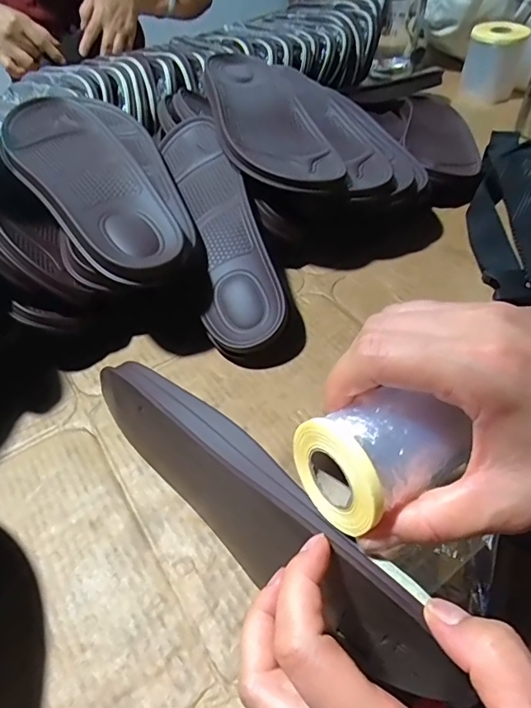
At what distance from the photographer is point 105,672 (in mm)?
260

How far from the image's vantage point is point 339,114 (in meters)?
0.486

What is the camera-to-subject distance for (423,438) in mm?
193

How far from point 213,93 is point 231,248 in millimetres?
187

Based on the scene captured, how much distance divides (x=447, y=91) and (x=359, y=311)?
0.503m

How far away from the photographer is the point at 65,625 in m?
0.277

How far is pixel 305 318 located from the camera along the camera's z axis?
0.427m

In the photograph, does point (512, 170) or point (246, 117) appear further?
point (512, 170)

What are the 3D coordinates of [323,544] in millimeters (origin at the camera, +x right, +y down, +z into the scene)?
(23, 77, 188)

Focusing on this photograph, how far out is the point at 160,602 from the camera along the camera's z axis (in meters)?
0.280

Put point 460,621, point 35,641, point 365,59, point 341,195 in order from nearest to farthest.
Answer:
point 460,621 < point 35,641 < point 341,195 < point 365,59

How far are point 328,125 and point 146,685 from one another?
1.568 ft

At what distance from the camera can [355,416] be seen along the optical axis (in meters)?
0.190

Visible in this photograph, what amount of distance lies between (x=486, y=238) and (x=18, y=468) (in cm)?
46.5

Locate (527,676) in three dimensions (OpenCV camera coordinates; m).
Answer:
(0.085, 0.105, 0.151)

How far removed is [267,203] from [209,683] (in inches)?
14.39

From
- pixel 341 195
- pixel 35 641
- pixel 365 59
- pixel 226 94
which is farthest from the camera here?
pixel 365 59

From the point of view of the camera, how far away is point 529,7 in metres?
0.696

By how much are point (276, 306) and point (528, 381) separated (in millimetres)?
238

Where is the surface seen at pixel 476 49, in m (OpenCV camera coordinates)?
(0.299, -0.431, 0.659)

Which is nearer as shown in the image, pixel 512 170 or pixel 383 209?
pixel 383 209

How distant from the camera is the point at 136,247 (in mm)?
361
